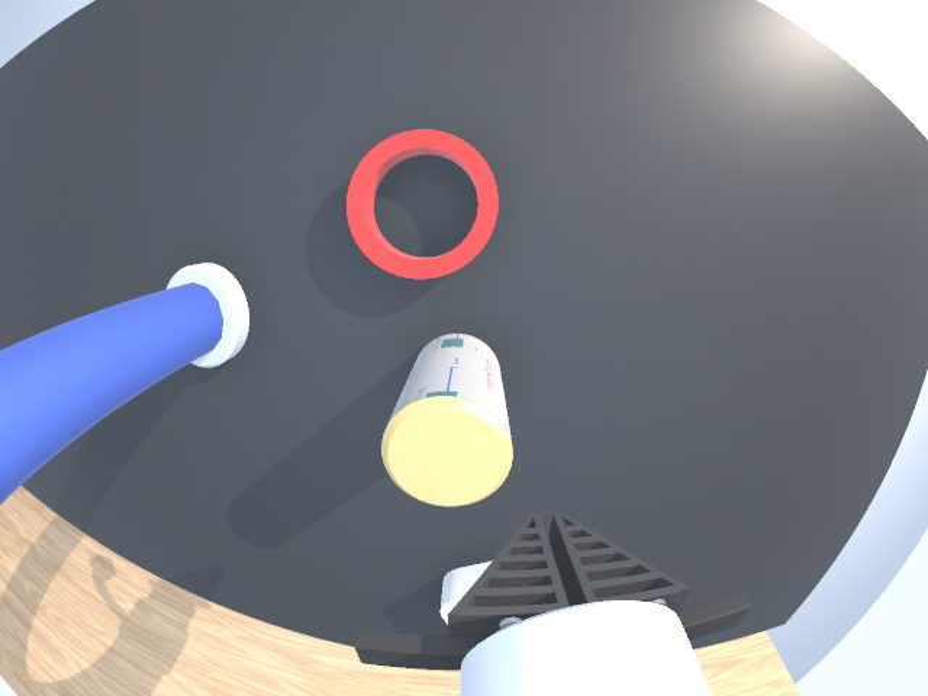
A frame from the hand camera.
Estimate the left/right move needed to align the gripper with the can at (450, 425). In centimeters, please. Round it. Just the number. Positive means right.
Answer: -3
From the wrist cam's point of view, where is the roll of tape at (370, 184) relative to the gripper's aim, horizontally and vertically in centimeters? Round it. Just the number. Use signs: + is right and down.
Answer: -9, -13
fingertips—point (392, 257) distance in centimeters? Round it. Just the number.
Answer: 19
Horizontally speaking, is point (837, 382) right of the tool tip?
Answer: Yes.
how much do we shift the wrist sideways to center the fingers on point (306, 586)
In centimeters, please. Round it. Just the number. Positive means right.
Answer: -22
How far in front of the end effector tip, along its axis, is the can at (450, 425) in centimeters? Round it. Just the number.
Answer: 6
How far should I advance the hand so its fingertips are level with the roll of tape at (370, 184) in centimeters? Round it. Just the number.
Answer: 17
